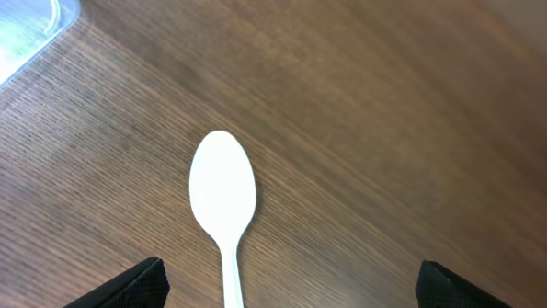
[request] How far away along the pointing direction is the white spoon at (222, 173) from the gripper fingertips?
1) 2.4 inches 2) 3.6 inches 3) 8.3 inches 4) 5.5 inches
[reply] 2)
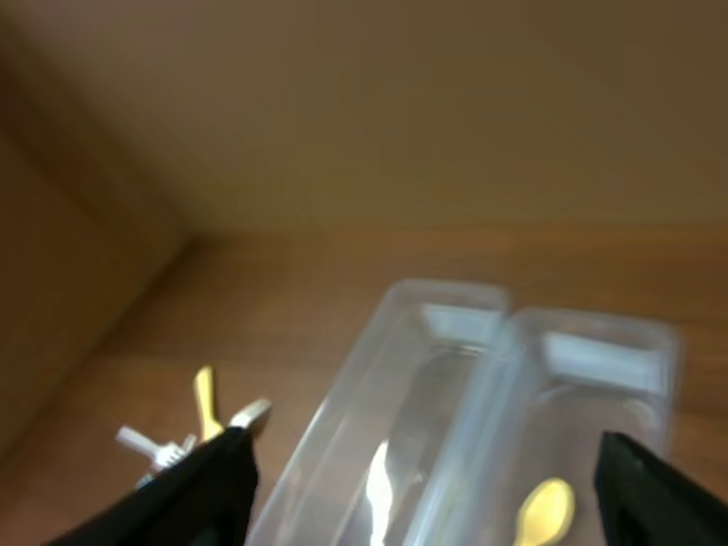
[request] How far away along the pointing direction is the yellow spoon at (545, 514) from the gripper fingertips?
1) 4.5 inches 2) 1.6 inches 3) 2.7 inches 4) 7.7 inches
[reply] 4)
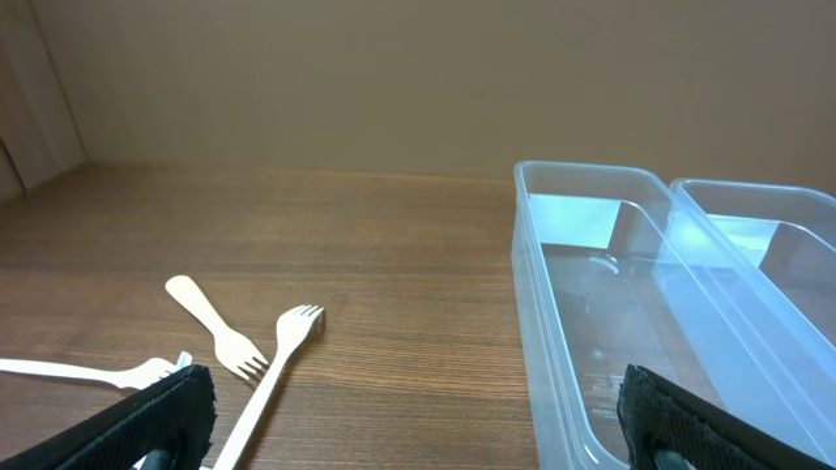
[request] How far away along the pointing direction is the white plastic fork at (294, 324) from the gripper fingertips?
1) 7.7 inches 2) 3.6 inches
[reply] 1)
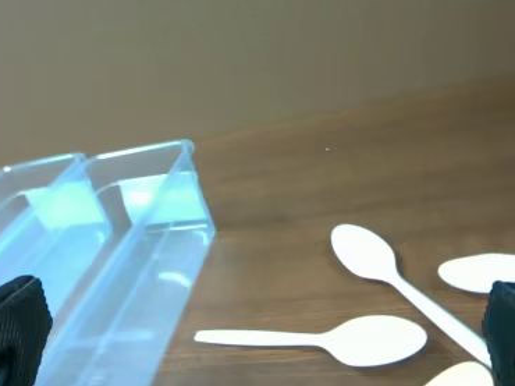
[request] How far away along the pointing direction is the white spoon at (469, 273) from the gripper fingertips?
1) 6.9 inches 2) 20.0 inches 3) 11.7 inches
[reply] 1)
